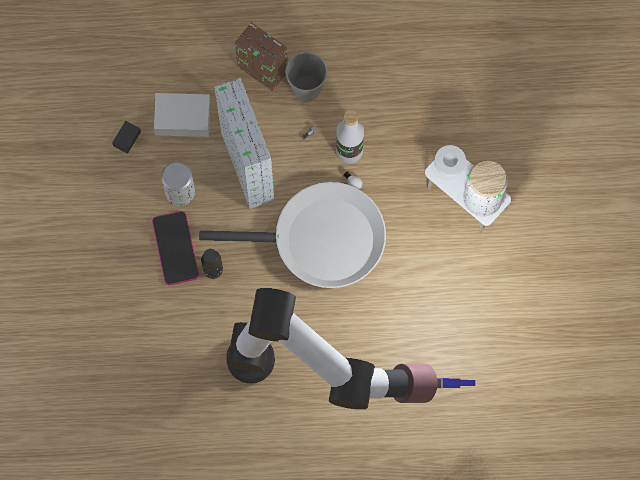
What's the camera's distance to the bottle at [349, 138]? 4.37 meters, roughly.
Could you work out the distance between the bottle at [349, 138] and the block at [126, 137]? Approximately 0.51 meters.
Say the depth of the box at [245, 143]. Roughly 4.21 meters from the viewpoint.
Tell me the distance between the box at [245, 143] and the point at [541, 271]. That's roughly 0.73 meters.
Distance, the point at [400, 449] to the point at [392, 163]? approx 0.64 meters
